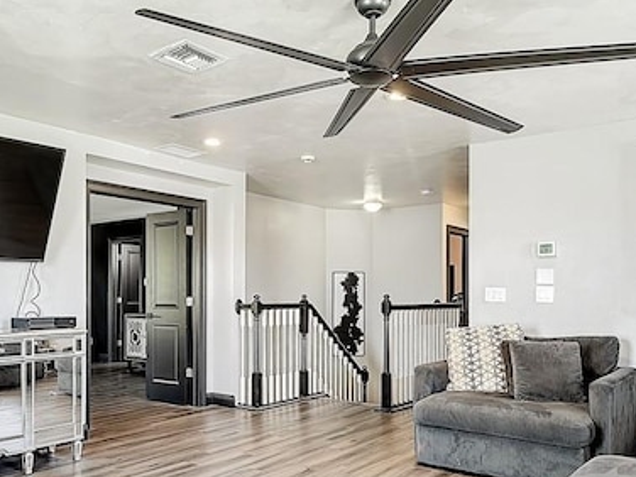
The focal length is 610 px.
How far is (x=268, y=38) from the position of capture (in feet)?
10.7

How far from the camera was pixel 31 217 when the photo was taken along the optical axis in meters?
4.53

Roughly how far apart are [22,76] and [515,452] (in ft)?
12.9

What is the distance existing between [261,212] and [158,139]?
364 cm

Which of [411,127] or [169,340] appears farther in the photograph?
[169,340]

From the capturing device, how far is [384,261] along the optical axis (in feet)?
32.3

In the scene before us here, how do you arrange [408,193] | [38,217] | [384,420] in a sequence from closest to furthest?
[38,217] → [384,420] → [408,193]

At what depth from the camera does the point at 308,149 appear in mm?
5855

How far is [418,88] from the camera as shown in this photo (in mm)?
2862

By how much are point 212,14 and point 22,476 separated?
326 centimetres

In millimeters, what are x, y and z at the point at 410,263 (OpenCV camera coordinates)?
(1410, 394, 9605)

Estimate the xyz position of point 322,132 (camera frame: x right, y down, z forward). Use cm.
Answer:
(3, -87, 519)

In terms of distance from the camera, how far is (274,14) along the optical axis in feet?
9.81

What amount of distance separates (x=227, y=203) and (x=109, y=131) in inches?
77.5

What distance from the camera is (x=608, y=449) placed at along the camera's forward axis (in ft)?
12.6

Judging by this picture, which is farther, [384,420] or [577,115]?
[384,420]

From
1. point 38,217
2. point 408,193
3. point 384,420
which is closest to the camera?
point 38,217

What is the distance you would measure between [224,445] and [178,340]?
2.10m

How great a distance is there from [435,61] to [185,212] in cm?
474

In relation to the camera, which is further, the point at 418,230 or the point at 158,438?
the point at 418,230

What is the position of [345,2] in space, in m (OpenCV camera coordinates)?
(0.12, -1.06, 2.87)

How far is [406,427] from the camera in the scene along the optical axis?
567cm

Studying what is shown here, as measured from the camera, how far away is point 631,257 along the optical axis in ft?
16.0
